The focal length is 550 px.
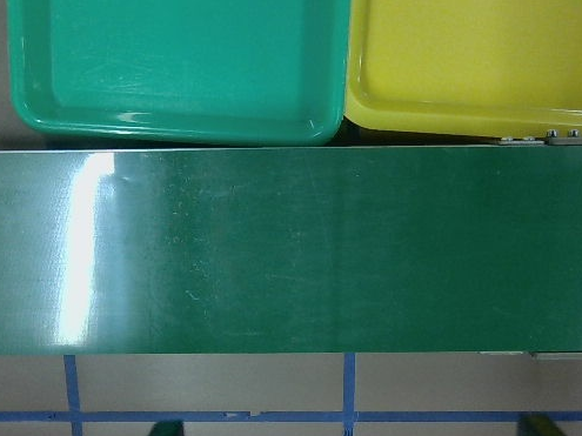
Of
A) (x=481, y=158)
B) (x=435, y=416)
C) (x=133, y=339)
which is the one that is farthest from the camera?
(x=435, y=416)

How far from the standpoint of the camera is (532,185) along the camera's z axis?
0.372 metres

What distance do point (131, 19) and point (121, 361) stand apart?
28.5 centimetres

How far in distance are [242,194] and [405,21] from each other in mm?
186

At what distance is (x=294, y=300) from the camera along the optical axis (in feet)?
1.287

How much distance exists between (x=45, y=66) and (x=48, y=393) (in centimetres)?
28.0

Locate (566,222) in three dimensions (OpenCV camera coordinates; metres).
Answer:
(0.192, 0.003, 0.376)

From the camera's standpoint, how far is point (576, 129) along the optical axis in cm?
40.7

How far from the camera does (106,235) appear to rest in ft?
1.282

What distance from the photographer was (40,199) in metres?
0.388

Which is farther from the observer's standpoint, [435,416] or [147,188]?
[435,416]

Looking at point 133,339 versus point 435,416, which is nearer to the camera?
point 133,339

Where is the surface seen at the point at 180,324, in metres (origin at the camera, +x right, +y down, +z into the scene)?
(-0.080, 0.078, 0.398)

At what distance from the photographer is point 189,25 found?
1.402ft

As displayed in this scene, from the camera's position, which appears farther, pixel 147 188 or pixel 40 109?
pixel 40 109

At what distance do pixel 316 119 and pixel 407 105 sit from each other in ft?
0.239

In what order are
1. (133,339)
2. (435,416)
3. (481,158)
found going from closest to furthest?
(481,158), (133,339), (435,416)

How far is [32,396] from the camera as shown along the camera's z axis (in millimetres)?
489

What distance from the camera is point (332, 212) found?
1.250 ft

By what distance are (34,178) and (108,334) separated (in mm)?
122

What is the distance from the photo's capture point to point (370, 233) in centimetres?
38.2

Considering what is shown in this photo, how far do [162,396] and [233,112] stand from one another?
0.257m

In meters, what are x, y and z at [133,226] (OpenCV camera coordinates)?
(-0.111, 0.006, 0.389)
